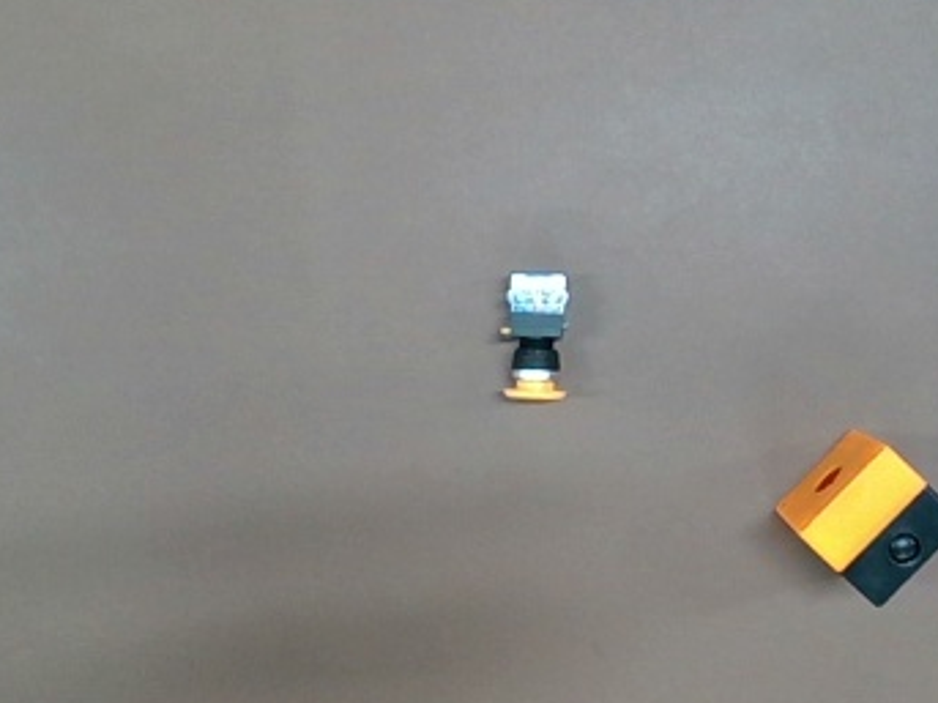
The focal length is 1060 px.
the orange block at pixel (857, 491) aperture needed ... 7 centimetres.
